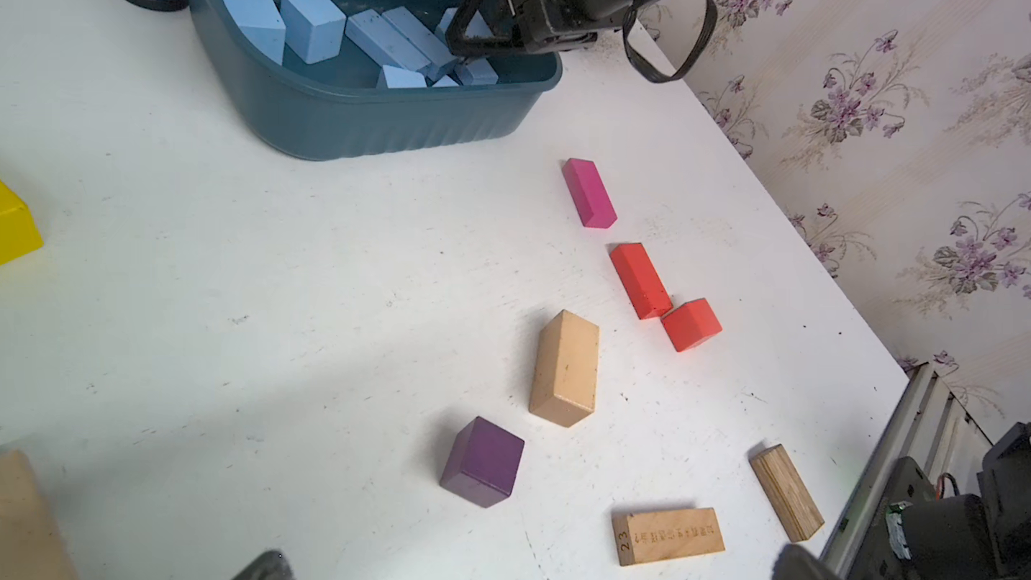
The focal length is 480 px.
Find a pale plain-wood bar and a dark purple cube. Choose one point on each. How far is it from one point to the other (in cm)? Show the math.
Pale plain-wood bar: at (567, 365), depth ≈ 29.2 cm
Dark purple cube: at (480, 463), depth ≈ 23.7 cm
Difference across the image ≈ 6.0 cm
Depth difference = 29.2 - 23.7 = 5.5 cm
Total distance = √(difference across the image² + depth difference²) = √(6.0² + 5.5²) = 8.1 cm
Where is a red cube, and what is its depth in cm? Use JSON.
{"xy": [691, 323], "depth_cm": 38.2}
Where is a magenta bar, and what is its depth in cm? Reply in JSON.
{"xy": [589, 193], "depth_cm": 41.5}
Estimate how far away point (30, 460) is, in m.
0.181
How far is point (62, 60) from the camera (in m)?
0.258
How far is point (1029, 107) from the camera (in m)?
0.524
